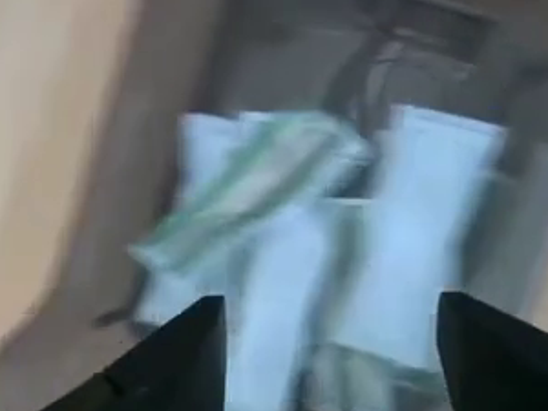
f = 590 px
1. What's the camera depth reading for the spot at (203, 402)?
Roughly 8.5cm.
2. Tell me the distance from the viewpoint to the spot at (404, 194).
Roughly 21.5cm.
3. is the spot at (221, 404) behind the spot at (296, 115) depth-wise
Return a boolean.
False
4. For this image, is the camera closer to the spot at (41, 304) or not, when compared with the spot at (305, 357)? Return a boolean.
False
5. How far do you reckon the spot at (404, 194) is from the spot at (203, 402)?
Roughly 14.6cm.
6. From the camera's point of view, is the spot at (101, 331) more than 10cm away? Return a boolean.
True
